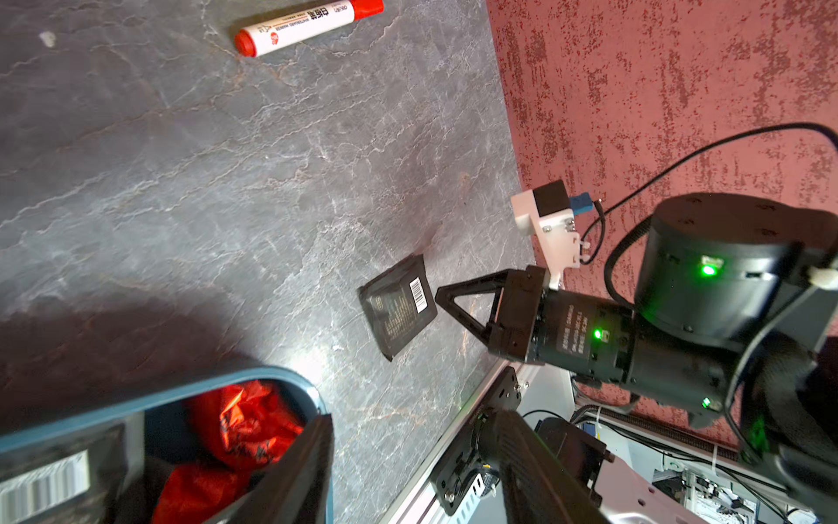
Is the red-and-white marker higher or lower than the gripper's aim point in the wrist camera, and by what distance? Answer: Up: 12.5 centimetres
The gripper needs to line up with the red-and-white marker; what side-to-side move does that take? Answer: Left: 10.9 centimetres
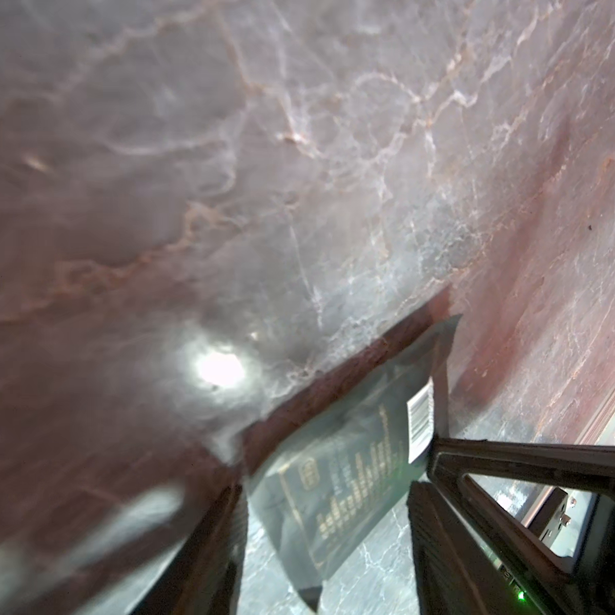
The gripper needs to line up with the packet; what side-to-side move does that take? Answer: Right: 0.4 centimetres
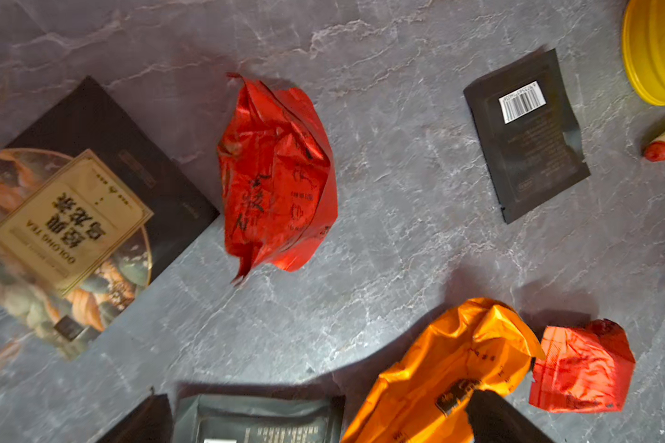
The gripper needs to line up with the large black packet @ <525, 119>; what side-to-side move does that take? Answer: Right: 13.9 centimetres
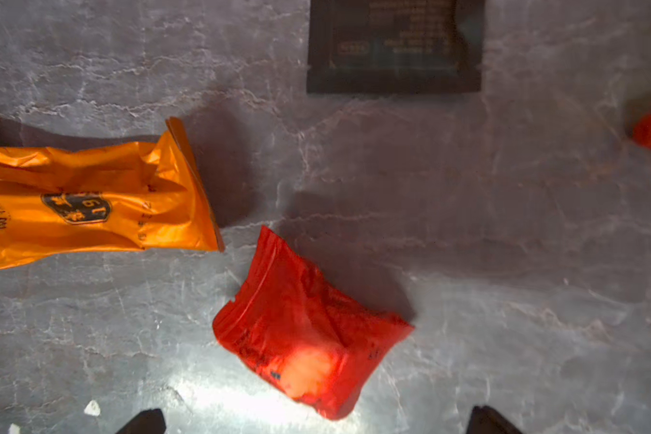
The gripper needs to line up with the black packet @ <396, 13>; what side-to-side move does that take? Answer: Right: 3.8 centimetres
